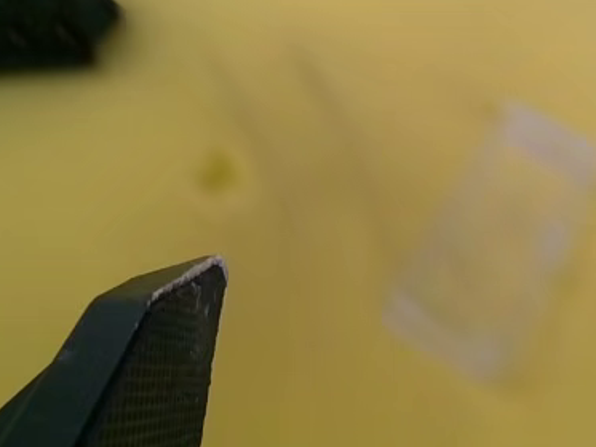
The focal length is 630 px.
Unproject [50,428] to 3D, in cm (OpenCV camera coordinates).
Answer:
(-2.2, 1.9, 6.2)

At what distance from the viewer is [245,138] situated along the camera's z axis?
20.7 centimetres

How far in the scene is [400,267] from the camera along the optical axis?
7.11 inches

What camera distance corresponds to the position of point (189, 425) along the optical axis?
0.09 metres

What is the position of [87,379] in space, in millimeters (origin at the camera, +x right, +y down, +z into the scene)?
(-21, 15, 66)

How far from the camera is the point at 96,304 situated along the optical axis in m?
0.08

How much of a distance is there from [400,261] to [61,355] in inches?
4.90

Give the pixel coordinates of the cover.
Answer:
(494, 257)

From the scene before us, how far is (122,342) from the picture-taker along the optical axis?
0.229 ft

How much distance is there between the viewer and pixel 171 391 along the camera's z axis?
0.08 metres

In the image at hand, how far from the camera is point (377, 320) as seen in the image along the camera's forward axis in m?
0.17

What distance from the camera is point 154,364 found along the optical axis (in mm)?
75
